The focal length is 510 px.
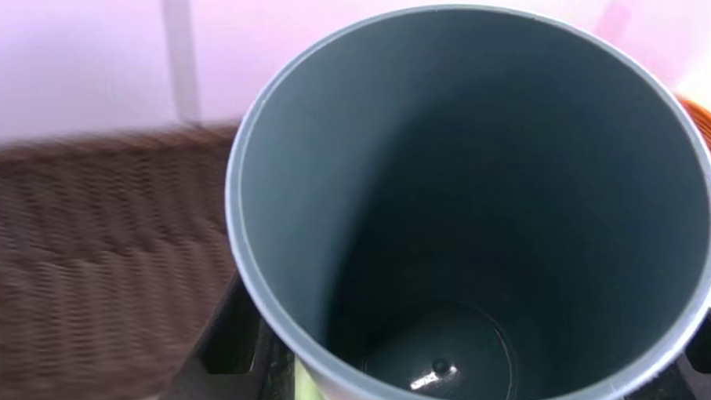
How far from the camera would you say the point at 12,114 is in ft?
1.172

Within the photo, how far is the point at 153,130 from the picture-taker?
0.398 meters

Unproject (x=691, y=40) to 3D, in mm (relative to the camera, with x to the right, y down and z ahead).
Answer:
(415, -197, 595)

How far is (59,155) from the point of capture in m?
0.370

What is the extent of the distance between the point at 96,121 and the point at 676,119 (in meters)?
0.392

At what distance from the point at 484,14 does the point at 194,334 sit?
0.368 m

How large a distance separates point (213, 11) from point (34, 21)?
4.09 inches

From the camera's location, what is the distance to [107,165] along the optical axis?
38.9 centimetres

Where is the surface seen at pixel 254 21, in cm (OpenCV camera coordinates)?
(-7.0, -12.6, 37.3)

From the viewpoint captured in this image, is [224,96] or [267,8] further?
[224,96]

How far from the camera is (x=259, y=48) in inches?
15.23

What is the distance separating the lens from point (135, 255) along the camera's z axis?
434mm

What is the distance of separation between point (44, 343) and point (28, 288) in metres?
0.051

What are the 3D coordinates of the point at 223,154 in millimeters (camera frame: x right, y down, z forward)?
(-105, -36, 419)

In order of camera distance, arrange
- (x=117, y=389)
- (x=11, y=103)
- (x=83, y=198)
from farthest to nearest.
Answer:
(x=83, y=198) > (x=11, y=103) > (x=117, y=389)

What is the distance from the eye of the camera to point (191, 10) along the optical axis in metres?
0.352

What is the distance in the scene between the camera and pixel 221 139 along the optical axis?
16.14 inches

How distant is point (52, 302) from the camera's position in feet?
1.294

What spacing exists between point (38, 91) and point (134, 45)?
0.069 meters

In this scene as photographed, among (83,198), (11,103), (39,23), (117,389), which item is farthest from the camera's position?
(83,198)

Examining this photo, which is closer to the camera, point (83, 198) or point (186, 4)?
point (186, 4)

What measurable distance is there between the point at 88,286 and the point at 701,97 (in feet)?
2.574

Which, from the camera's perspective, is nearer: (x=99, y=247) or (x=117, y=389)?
(x=117, y=389)
